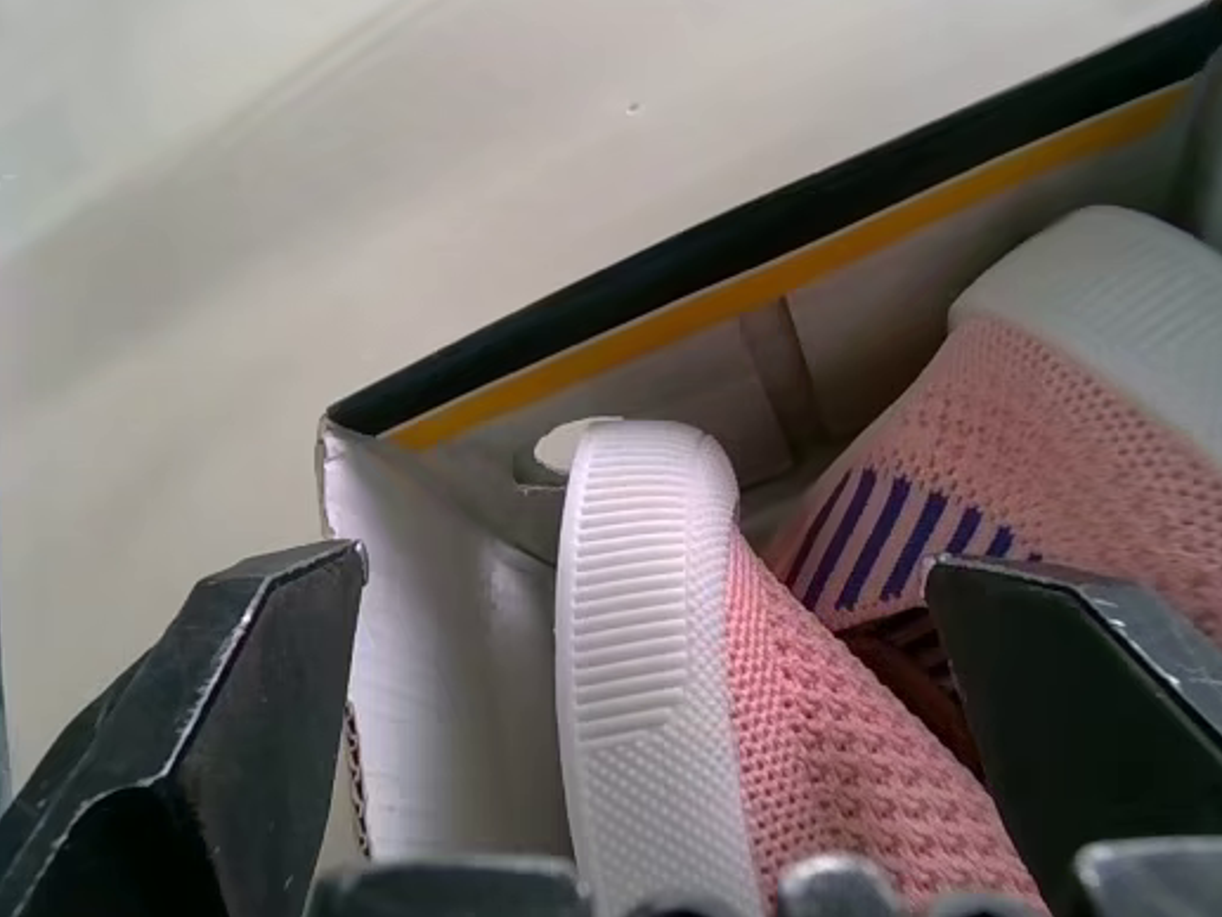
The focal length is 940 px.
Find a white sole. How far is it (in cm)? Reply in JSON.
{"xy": [648, 511], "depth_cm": 11.7}
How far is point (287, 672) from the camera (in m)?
0.077
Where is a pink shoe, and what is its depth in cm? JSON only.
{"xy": [733, 748], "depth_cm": 10.3}
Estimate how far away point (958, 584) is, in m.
0.095
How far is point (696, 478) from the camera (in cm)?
12.0
